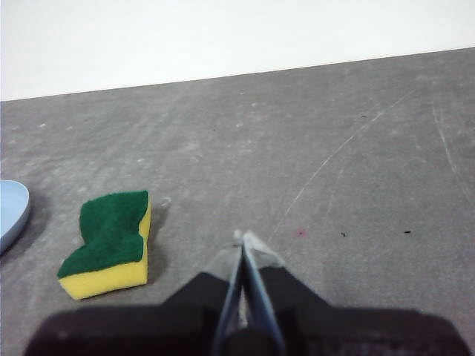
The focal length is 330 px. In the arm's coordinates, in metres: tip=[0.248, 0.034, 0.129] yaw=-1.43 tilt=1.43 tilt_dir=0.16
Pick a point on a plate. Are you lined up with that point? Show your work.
Plate: pixel (12, 211)
Going straight down, the gripper lands: below the picture
Gap right in the picture ≈ -0.279 m
Gap up in the picture ≈ 0.212 m
Picture right, in the arm's axes = (cos(yaw), sin(yaw)) = (cos(-1.43), sin(-1.43)) = (0.140, -0.990)
Picture up, in the arm's axes = (-sin(yaw), cos(yaw)) = (0.990, 0.140)
Move = gap right × picture right + gap up × picture up = -0.279 × (0.140, -0.990) + 0.212 × (0.990, 0.140) = (0.171, 0.306) m
Goal = tip + move = (0.248, 0.034) + (0.171, 0.306) = (0.419, 0.340) m
Distance to move = √(0.171² + 0.306²) = 0.351 m
Lined up (within 0.02 m)? 0.351 ≥ 0.02, so no
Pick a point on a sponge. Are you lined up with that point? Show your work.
Sponge: pixel (108, 243)
Going straight down, the gripper lands: below the picture
Gap right in the picture ≈ -0.123 m
Gap up in the picture ≈ 0.114 m
Picture right, in the arm's axes = (cos(yaw), sin(yaw)) = (cos(-1.43), sin(-1.43)) = (0.140, -0.990)
Picture up, in the arm's axes = (-sin(yaw), cos(yaw)) = (0.990, 0.140)
Move = gap right × picture right + gap up × picture up = -0.123 × (0.140, -0.990) + 0.114 × (0.990, 0.140) = (0.096, 0.138) m
Goal = tip + move = (0.248, 0.034) + (0.096, 0.138) = (0.344, 0.172) m
Distance to move = √(0.096² + 0.138²) = 0.168 m
Lined up (within 0.02 m)? 0.168 ≥ 0.02, so no
